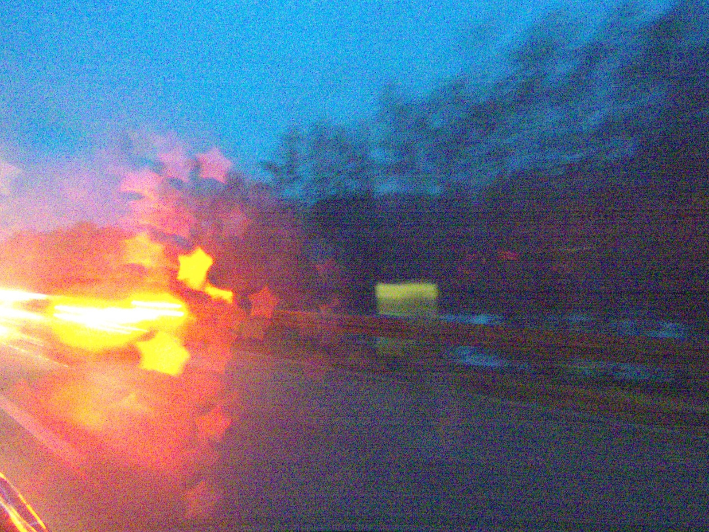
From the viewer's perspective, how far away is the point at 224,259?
130ft

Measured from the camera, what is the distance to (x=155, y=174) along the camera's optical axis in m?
47.8

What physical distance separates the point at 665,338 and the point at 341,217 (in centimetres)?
3598

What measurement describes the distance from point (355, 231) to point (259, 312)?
1272 inches

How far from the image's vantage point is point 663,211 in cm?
1867

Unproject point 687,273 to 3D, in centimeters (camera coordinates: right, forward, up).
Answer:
(1488, 1998, -35)

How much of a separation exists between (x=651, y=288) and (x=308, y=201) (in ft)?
92.9

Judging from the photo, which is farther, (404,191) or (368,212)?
(368,212)

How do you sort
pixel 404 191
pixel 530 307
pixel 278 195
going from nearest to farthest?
pixel 530 307, pixel 404 191, pixel 278 195

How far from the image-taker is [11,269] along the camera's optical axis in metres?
78.0

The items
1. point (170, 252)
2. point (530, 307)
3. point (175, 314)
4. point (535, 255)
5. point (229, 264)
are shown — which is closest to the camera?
point (175, 314)

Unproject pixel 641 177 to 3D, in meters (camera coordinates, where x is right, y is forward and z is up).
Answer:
(14.81, 22.97, 4.42)

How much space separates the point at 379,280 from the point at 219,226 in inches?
628

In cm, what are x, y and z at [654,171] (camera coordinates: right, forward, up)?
(1542, 2291, 472)

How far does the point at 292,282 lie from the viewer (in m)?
41.1

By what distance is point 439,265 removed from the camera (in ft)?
103

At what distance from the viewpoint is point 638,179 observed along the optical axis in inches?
909

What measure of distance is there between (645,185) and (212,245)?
104ft

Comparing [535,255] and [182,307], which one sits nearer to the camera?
[182,307]

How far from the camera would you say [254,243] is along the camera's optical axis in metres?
38.5

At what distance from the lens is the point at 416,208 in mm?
30915

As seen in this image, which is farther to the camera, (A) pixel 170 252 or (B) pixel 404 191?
(A) pixel 170 252

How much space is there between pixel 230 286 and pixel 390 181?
1777 cm
